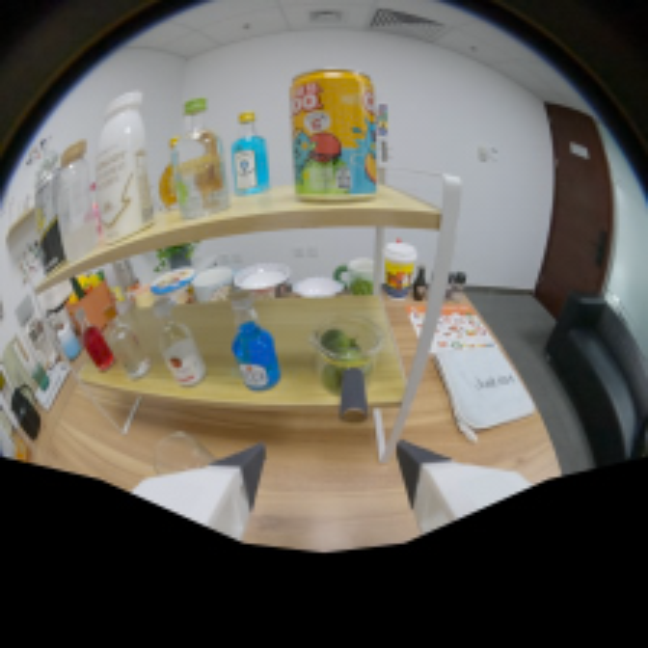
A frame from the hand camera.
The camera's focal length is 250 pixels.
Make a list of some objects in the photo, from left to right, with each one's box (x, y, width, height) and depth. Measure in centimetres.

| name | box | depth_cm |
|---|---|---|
| two-tier shelf rack | [35, 174, 425, 289] | 33.7 |
| clear glass bottle | [104, 301, 46, 78] | 22.1 |
| clear glass bottle | [153, 298, 52, 90] | 21.5 |
| clear glass bottle | [176, 98, 53, 122] | 12.6 |
| white bowl | [194, 266, 40, 35] | 64.4 |
| blue glass bottle | [231, 113, 38, 84] | 20.9 |
| blue glass bottle | [231, 292, 50, 99] | 21.3 |
| white bowl | [234, 263, 55, 29] | 65.5 |
| yellow beverage can | [289, 69, 87, 131] | 11.5 |
| white bowl | [292, 278, 52, 20] | 67.4 |
| glass pot with handle | [310, 315, 75, 107] | 21.6 |
| white drawstring pouch | [434, 347, 101, 84] | 38.2 |

